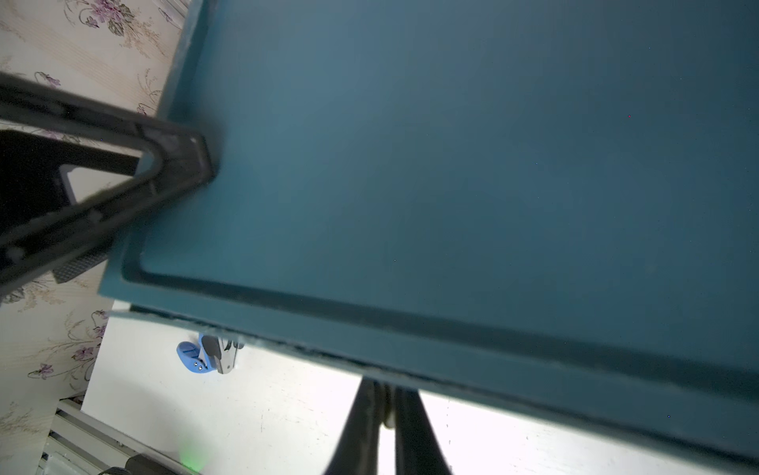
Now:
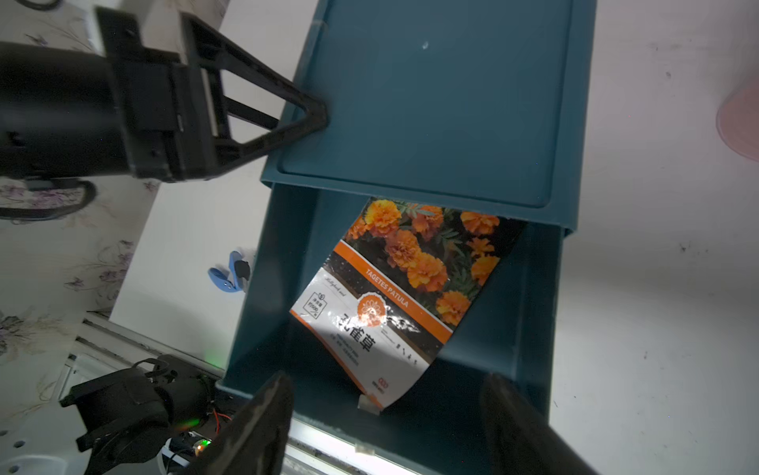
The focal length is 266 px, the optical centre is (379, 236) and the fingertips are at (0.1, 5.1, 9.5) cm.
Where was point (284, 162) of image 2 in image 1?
[143, 252]
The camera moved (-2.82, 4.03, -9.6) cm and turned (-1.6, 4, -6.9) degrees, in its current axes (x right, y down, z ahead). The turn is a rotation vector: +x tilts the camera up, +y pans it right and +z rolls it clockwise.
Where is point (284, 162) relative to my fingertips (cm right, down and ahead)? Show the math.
In image 1: (143, 252)
Lens distortion: small
With the camera's turn undone = (143, 252) rotated by (1.6, -4, 6.9) degrees = (108, 214)
Parallax in x = 108 - 284 = -176 px
Pixels from centre = 108 - 379 = -271 px
Depth = (focal length · move right - pixels from centre · move ahead) / parallax = (266 · (-2.82) - (-271) · (-9.6)) / (-176) = (-750.12 - 2601.6) / (-176) = -3351.72 / (-176) = 19.0 cm
Right of the camera ≈ -6.8 cm
Down from the camera ≈ -4.9 cm
From the fingertips = (right, down, depth) - fingertips = (-6.8, -4.9, 19.0) - (0.1, 5.1, 9.5) = (-6.9, -10.0, 9.5) cm
Would closing now pinch that exact spot? no
